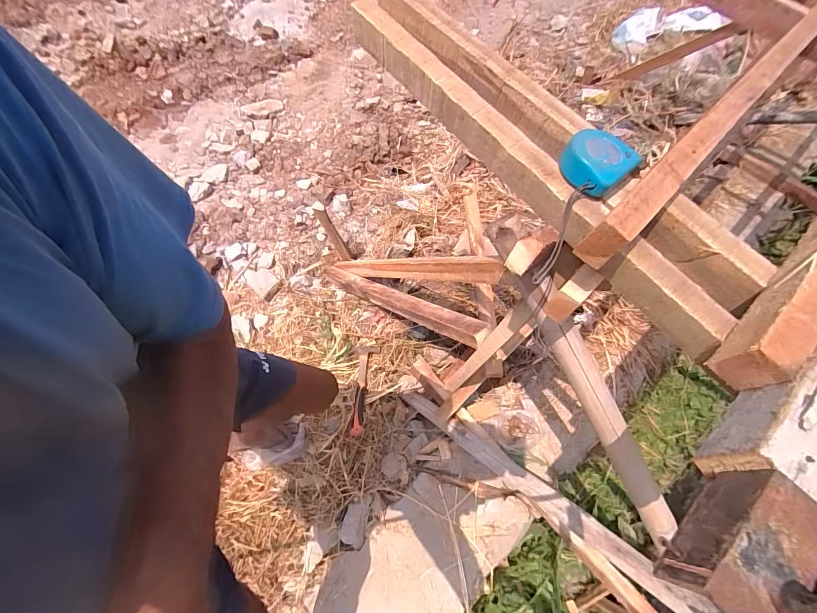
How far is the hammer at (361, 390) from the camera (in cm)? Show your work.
Edge pixels: (368, 346), (351, 435)
Physical span across the line of sight ≈ 31.8 cm
Span in pixels = √((368 − 351)² + (435 − 346)²) = 91 px
Focal length ≈ 360 px
Depth = focal length × physical span ÷ span in pixels = 360 × 31.8 ÷ 91 = 125.8 cm
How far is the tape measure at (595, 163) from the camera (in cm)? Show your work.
Edge pixels: (568, 142), (622, 181)
Physical span across the line of sight ≈ 7.9 cm
Span in pixels = √((622 − 568)² + (181 − 142)²) = 67 px
Depth = focal length × physical span ÷ span in pixels = 360 × 7.9 ÷ 67 = 42.4 cm
